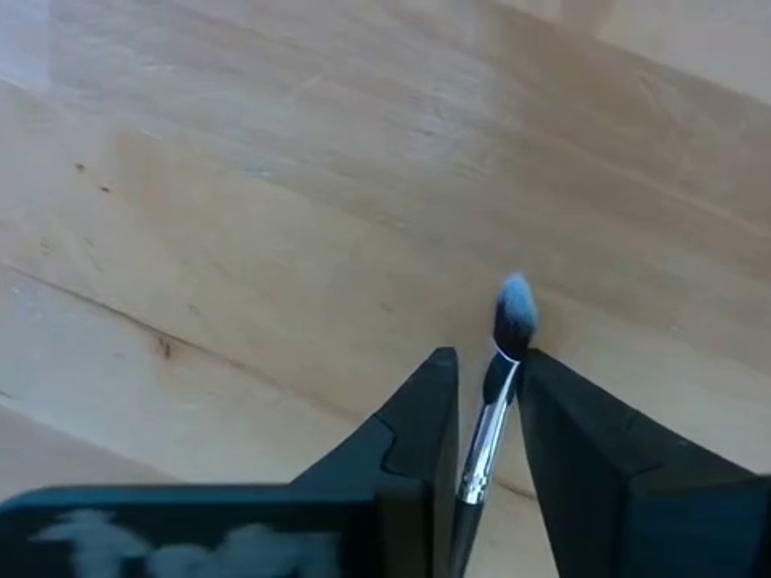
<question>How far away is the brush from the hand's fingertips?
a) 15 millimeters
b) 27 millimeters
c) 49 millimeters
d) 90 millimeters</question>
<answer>a) 15 millimeters</answer>
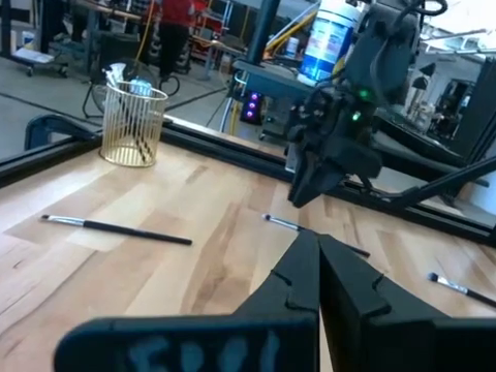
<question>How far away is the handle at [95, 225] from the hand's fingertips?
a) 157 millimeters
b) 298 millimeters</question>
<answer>b) 298 millimeters</answer>
